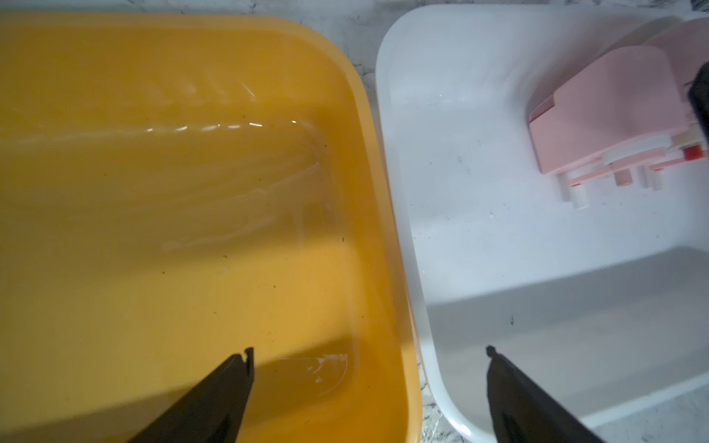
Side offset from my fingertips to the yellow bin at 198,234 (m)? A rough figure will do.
0.12 left
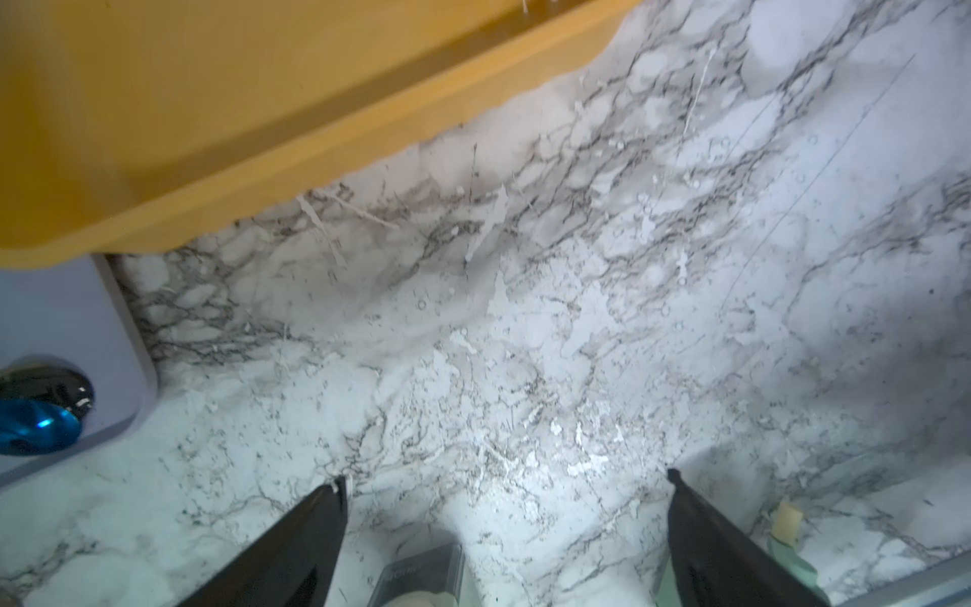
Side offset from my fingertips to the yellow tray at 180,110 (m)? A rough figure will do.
0.19 left
